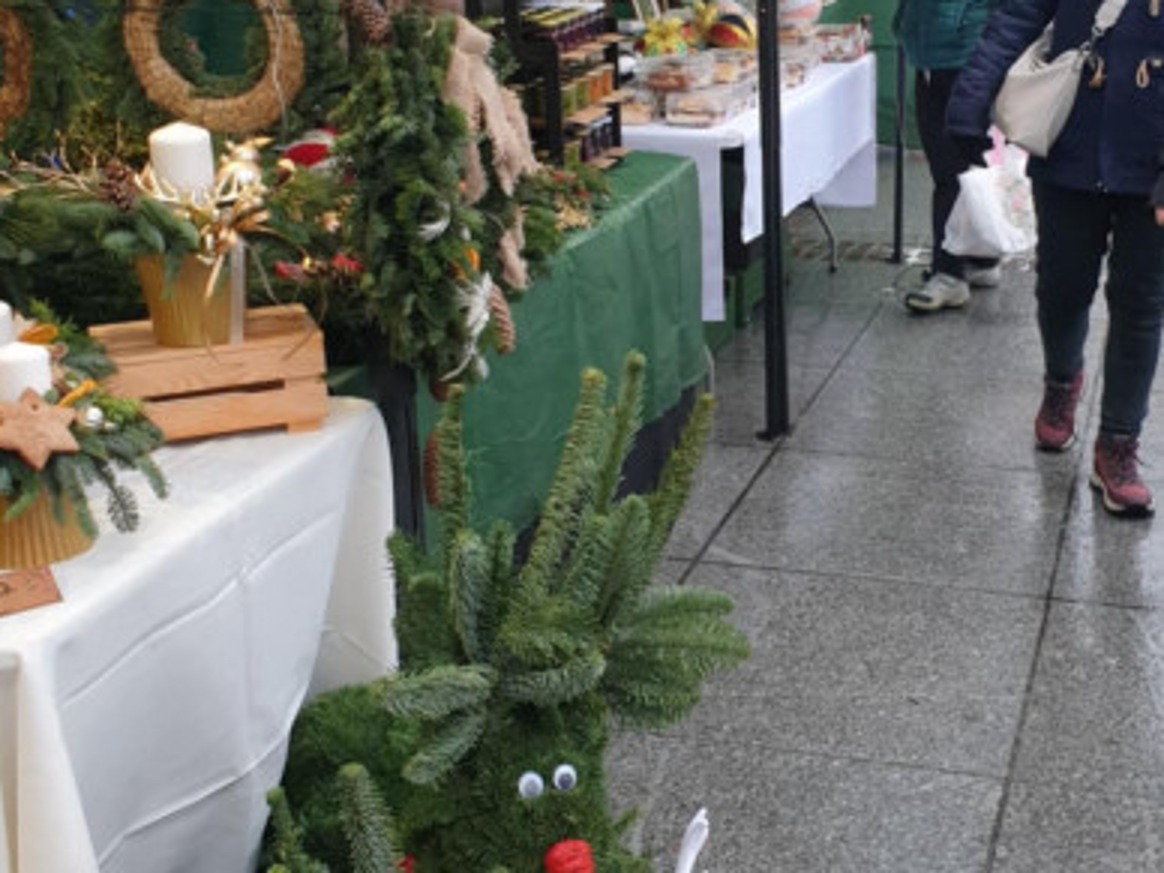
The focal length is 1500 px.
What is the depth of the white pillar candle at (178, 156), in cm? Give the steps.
Endpoints: (182, 121), (182, 200)
Real span ≈ 11.5 cm
Span in pixels = 200 − 121 = 79 px
Distance = focal length × real span / span in pixels = 1500 × 11.5 / 79 = 218.4 cm
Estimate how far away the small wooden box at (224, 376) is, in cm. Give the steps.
Endpoints: (110, 388), (325, 363)
Real span ≈ 31.3 cm
Span in pixels = √((325 − 110)² + (388 − 363)²) = 216 px
Distance = focal length × real span / span in pixels = 1500 × 31.3 / 216 = 217.4 cm
